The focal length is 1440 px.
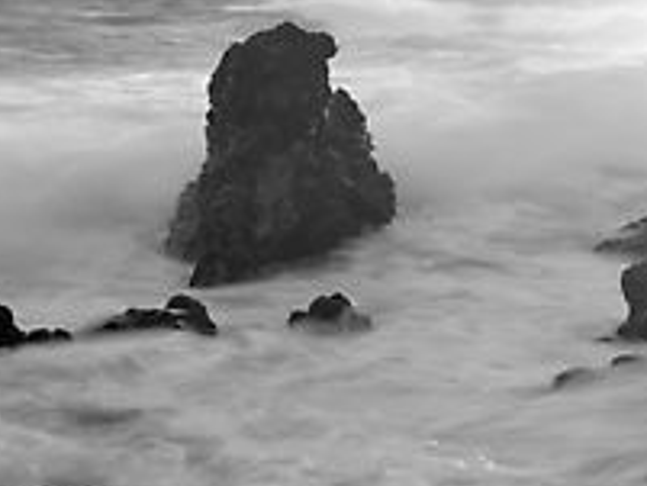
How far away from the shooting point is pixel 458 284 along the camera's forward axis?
13.4m

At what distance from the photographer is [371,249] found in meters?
15.1

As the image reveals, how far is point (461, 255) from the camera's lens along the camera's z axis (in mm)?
14827

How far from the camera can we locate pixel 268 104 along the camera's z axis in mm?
15465

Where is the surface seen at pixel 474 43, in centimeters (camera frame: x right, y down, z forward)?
(494, -646, 4612)

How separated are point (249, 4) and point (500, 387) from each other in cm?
5938

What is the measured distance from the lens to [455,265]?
14.4 metres

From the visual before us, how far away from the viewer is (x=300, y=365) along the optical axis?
10429 mm

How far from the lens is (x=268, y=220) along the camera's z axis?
1470 cm

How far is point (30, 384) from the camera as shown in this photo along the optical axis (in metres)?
9.89

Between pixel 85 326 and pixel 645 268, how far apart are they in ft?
14.6

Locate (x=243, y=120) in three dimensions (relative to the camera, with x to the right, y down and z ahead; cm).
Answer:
(-83, -131, 1543)

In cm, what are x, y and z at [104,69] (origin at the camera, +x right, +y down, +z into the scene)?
(-482, -392, 3270)

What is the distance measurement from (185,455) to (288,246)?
20.9 ft

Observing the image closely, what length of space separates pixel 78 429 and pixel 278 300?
164 inches

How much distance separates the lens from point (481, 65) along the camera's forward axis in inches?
1422
